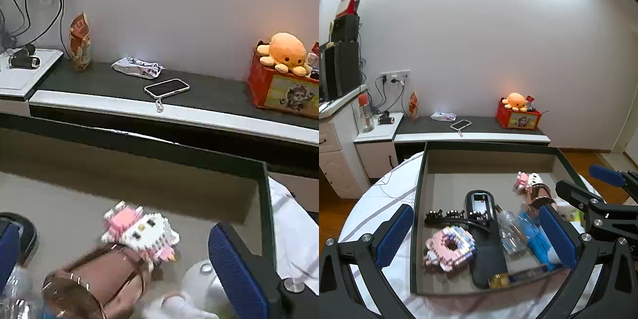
> how far is it the white toy seen at (x=185, y=315) to the rose-gold bottle seen at (x=94, y=293)
2.0 inches
> I need the actual distance from the point at (x=165, y=134) to the point at (x=44, y=173), not the on-screen one.
28.0 inches
> Depth check: which is nearer the camera, the rose-gold bottle seen at (x=94, y=293) or the point at (x=235, y=37)?
the rose-gold bottle seen at (x=94, y=293)
> Could you estimate how far the white toy seen at (x=185, y=315) is from the camera?
5.6 inches
> What distance separates the point at (x=155, y=71) from the camera?
43.9 inches
> From the camera, how far is the point at (x=236, y=94)?
43.5 inches
> Which is at a greater distance from the camera, the point at (x=146, y=280) or the point at (x=165, y=134)?
the point at (x=165, y=134)
> Find the distance between the point at (x=167, y=176) and the camera.
10.0 inches
